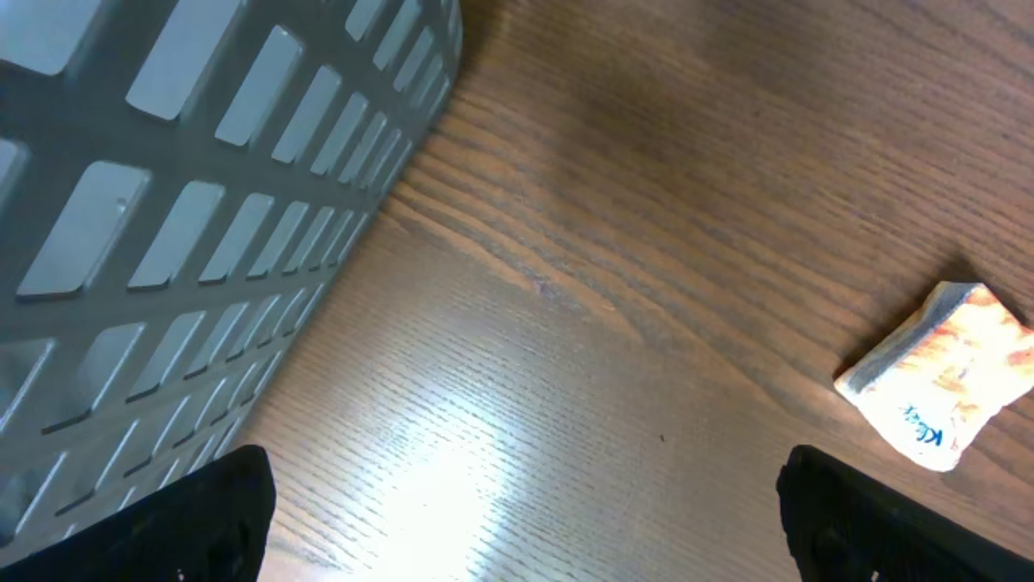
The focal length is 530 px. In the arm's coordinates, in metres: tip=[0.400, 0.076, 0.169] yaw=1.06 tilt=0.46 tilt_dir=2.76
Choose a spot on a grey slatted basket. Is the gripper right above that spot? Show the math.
Grey slatted basket: at (217, 120)
Going straight down, the gripper lands at: (540, 356)
Error right in the image ≈ -0.069 m
Error up in the image ≈ 0.072 m
Image right, in the arm's axes = (cos(yaw), sin(yaw)) = (cos(1.06), sin(1.06)) = (0.489, 0.872)
Image up, in the arm's axes = (-sin(yaw), cos(yaw)) = (-0.872, 0.489)
Move = error right * image right + error up * image up = -0.069 * (0.489, 0.872) + 0.072 * (-0.872, 0.489) = (-0.097, -0.025) m
New position = tip + move = (0.400, 0.076) + (-0.097, -0.025) = (0.303, 0.051) m
Length of the move = sqrt((-0.097)^2 + (-0.025)^2) = 0.100 m
Lined up (within 0.02 m)? 0.100 >= 0.02, so no
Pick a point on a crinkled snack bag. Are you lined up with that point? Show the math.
Crinkled snack bag: at (928, 387)
Going straight down, the gripper lands at: (540, 356)
Error right in the image ≈ 0.174 m
Error up in the image ≈ -0.006 m
Image right, in the arm's axes = (cos(yaw), sin(yaw)) = (cos(1.06), sin(1.06)) = (0.489, 0.872)
Image up, in the arm's axes = (-sin(yaw), cos(yaw)) = (-0.872, 0.489)
Move = error right * image right + error up * image up = 0.174 * (0.489, 0.872) + (-0.006) * (-0.872, 0.489) = (0.090, 0.149) m
New position = tip + move = (0.400, 0.076) + (0.090, 0.149) = (0.490, 0.225) m
Length of the move = sqrt(0.090^2 + 0.149^2) = 0.174 m
Lined up (within 0.02 m)? 0.174 >= 0.02, so no
